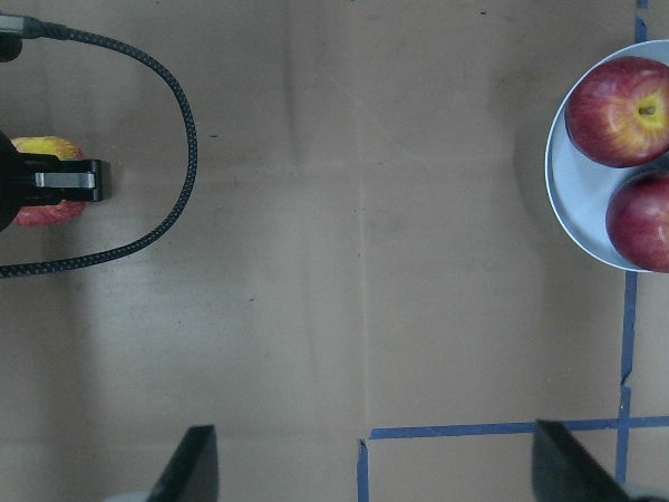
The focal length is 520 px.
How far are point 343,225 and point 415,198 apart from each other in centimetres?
6.4

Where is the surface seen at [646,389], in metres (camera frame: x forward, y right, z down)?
(0.457, 0.275, 0.123)

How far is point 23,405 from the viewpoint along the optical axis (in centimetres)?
45.7

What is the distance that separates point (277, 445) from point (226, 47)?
0.342m

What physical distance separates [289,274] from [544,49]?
0.278 m

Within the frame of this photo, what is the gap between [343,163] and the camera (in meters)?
0.429

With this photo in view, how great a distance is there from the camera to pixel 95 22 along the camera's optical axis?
0.413 meters

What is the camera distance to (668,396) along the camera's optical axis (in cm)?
45.8

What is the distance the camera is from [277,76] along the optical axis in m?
0.420

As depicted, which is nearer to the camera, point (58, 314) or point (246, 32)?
point (246, 32)

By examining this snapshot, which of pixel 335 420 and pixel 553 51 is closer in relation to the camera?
pixel 553 51

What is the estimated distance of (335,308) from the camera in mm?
446

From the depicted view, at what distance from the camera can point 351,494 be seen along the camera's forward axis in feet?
1.543

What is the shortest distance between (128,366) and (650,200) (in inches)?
17.28

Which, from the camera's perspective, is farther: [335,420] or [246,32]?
[335,420]

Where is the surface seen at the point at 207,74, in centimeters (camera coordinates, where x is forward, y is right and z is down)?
(41.9, -10.2, -14.3)

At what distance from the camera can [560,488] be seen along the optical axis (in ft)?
0.417

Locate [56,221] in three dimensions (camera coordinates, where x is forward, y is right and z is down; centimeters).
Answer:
(39.4, -21.2, -2.3)

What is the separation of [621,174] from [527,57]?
123 mm

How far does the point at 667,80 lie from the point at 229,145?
32.5cm

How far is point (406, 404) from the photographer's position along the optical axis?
0.458m
